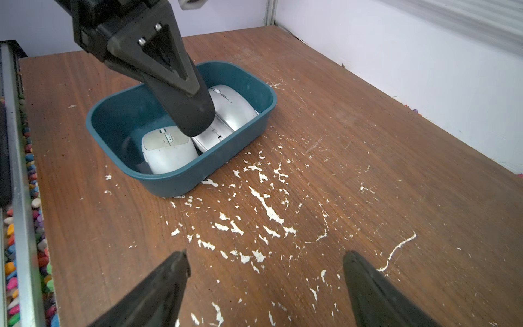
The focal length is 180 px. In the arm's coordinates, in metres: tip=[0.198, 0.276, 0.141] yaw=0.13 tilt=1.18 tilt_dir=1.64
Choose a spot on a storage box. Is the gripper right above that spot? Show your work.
Storage box: at (176, 181)
Spot straight below the gripper: (243, 298)
Offset right in the image ≈ -0.086 m
Offset up in the image ≈ 0.095 m
Image right, in the arm's axes = (cos(yaw), sin(yaw)) = (cos(0.13), sin(0.13)) = (0.992, 0.130)
Image up, in the arm's axes = (-sin(yaw), cos(yaw)) = (-0.130, 0.992)
Move = offset right × image right + offset up × image up = -0.086 × (0.992, 0.130) + 0.095 × (-0.130, 0.992) = (-0.098, 0.083) m
Target = tip + move = (0.198, 0.276) + (-0.098, 0.083) = (0.100, 0.359) m
Distance to move = √((-0.098)² + 0.083²) = 0.128 m
Lined up (within 0.02 m)? 0.128 ≥ 0.02, so no
